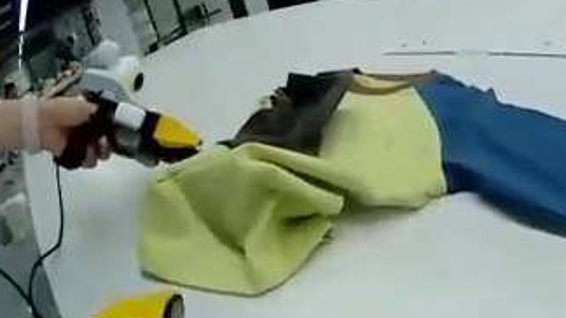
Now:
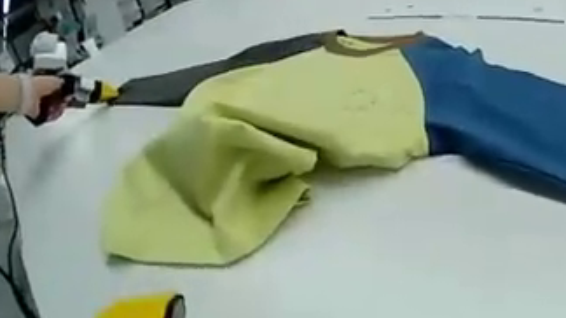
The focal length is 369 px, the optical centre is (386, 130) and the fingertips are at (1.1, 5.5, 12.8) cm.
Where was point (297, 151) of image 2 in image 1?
[326, 195]
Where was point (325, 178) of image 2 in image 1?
[349, 216]
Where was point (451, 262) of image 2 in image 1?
[466, 294]
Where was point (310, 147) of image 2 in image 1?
[337, 191]
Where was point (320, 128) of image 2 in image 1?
[346, 171]
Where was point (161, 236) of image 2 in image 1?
[193, 264]
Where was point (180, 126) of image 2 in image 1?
[214, 166]
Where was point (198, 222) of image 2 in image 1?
[229, 253]
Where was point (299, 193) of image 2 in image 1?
[324, 230]
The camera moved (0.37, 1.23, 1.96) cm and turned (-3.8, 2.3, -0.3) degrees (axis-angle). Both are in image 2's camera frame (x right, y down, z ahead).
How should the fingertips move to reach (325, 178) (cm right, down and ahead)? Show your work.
In image 1: (349, 216)
Lens distortion: too large to triangulate
Depth by eye ≈ 25.4 cm
Right of the camera = (x - centre x) × depth / focal length = (325 - 386) × 25.4 / 369 = -4.2 cm
Down from the camera = (y - centre y) × depth / focal length = (178 - 130) × 25.4 / 369 = 3.3 cm
Offset = (right, down, depth) - fingertips = (-4.2, 3.3, 25.4) - (1.1, 5.5, 12.8) = (-5.3, -2.2, 12.6) cm
Would closing now pinch that exact spot? no
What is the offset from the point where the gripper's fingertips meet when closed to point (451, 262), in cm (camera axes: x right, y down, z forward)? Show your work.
In image 1: (466, 294)
Lens distortion: too large to triangulate
Depth by eye ≈ 17.7 cm
Right of the camera ≈ 3.3 cm
Down from the camera ≈ 6.7 cm
Offset = (right, down, depth) - fingertips = (3.3, 6.7, 17.7) - (1.1, 5.5, 12.8) = (2.2, 1.2, 4.9) cm
Would closing now pinch that exact spot? no
